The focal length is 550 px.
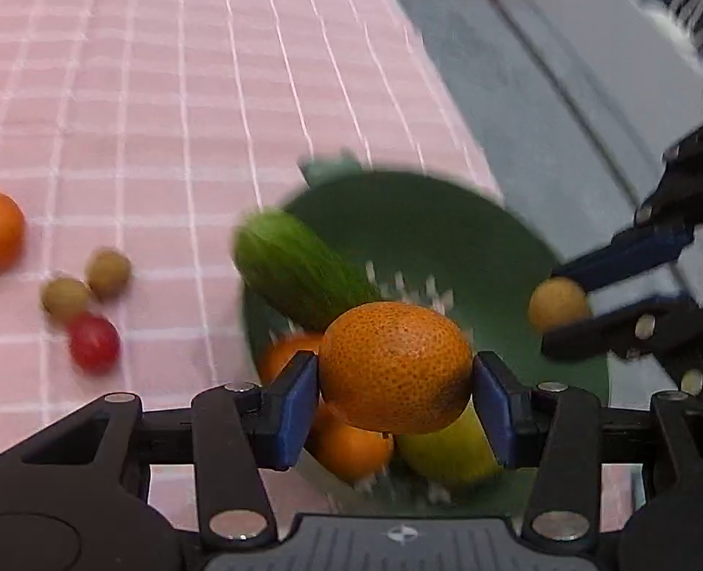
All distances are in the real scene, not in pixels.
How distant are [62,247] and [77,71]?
0.530ft

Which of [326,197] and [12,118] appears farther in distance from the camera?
[12,118]

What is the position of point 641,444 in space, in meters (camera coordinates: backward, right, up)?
(-0.093, 0.055, -0.032)

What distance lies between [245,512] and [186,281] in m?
0.257

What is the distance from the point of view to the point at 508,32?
1.530m

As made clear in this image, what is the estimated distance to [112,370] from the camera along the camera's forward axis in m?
0.266

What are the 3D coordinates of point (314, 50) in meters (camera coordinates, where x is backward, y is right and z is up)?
(-0.468, -0.037, 0.213)

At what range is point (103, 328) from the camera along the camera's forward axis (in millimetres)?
256

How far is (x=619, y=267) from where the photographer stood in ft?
0.582

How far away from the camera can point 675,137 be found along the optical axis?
1313 millimetres

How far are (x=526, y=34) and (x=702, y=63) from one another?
58.3 cm

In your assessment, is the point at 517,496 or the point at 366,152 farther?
the point at 366,152

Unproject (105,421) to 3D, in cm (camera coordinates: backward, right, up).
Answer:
(-9.0, -4.5, -2.5)

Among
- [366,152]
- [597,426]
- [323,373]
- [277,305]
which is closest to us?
[597,426]

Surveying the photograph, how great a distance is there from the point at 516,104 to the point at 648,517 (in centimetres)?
138.9

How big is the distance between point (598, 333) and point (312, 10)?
1.541 ft

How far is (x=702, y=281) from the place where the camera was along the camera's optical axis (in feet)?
3.847

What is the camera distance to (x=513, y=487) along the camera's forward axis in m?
0.258

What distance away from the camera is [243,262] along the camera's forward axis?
0.205m

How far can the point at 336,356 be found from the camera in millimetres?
155

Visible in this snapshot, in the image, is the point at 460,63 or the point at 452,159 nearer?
the point at 452,159

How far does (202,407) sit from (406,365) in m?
0.063

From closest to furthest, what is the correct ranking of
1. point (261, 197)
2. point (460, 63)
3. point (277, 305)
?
point (277, 305) → point (261, 197) → point (460, 63)
